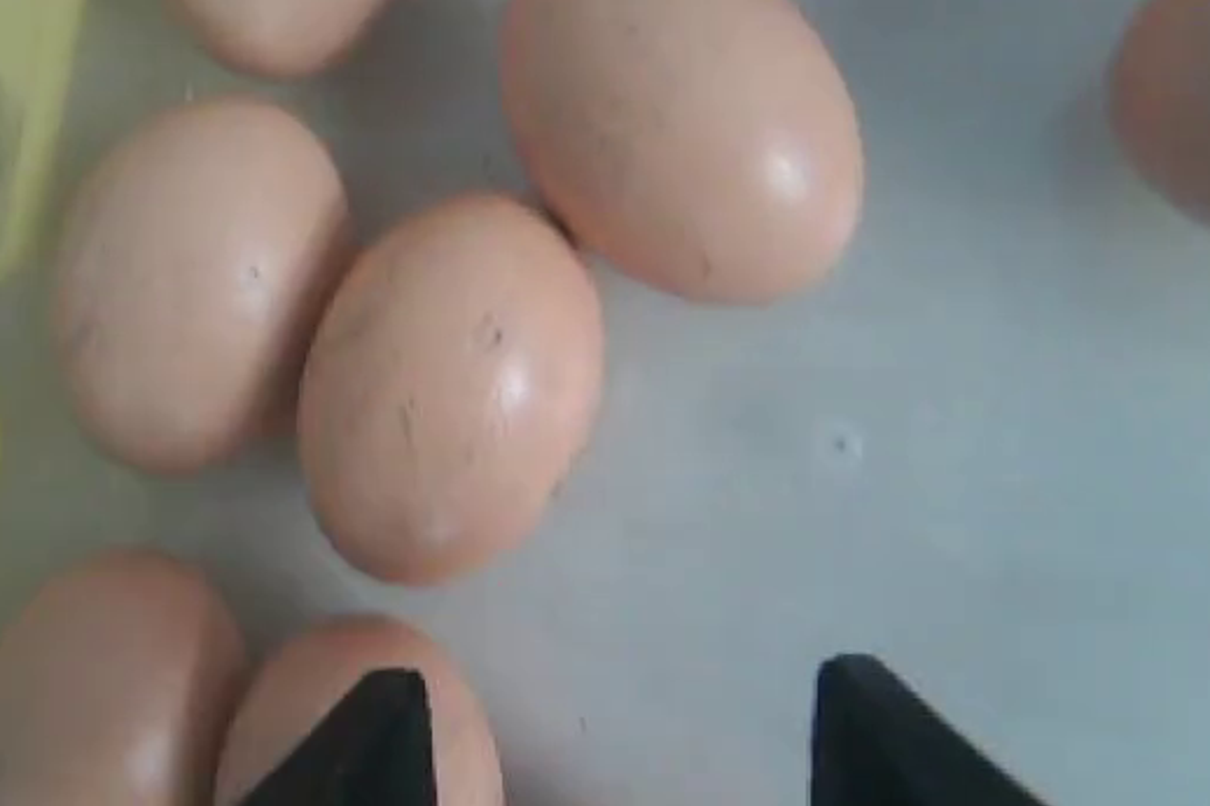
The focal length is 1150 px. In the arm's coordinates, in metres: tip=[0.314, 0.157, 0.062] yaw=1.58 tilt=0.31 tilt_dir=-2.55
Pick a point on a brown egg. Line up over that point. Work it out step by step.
Brown egg: pixel (103, 702)
Going straight down, the gripper lands at: (685, 582)
Gap right in the image ≈ -0.082 m
Gap up in the image ≈ -0.013 m
Image right, in the arm's axes = (cos(yaw), sin(yaw)) = (cos(1.58), sin(1.58)) = (-0.009, 1.000)
Image up, in the arm's axes = (-sin(yaw), cos(yaw)) = (-1.000, -0.009)
Move = gap right × image right + gap up × image up = -0.082 × (-0.009, 1.000) + (-0.013) × (-1.000, -0.009) = (0.014, -0.082) m
Goal = tip + move = (0.314, 0.157) + (0.014, -0.082) = (0.328, 0.075) m
Distance to move = √(0.014² + (-0.082)²) = 0.083 m
Lined up before the move (within 0.02 m)? 0.083 ≥ 0.02, so no
